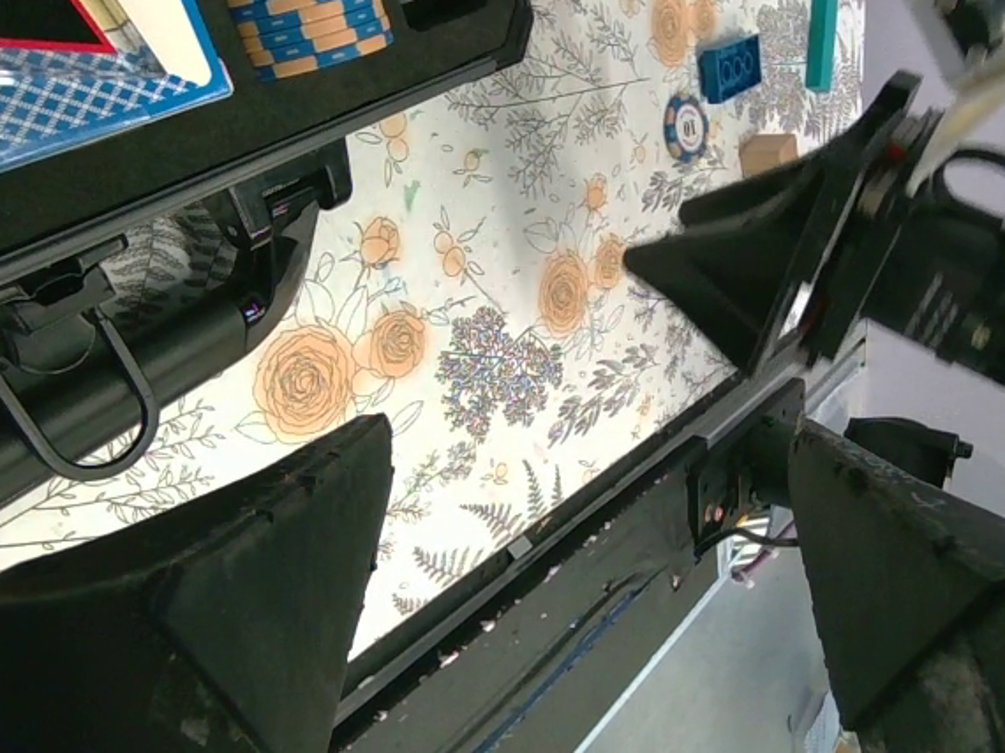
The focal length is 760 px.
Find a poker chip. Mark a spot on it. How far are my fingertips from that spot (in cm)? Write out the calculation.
Where the fingertips would meet: pixel (583, 433), depth ≈ 14.9 cm
Poker chip: pixel (686, 126), depth ≈ 45.7 cm
Forward = object depth − fingertip depth = 45.7 − 14.9 = 30.8 cm
Right of the fingertips ≈ 5.8 cm
Down from the fingertips ≈ -14.6 cm
Distance = √(forward² + right² + down²) = √(30.8² + 5.8² + (-14.6)²) = 34.6 cm
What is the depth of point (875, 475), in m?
0.108
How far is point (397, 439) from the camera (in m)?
0.298
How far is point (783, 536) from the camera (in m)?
0.635
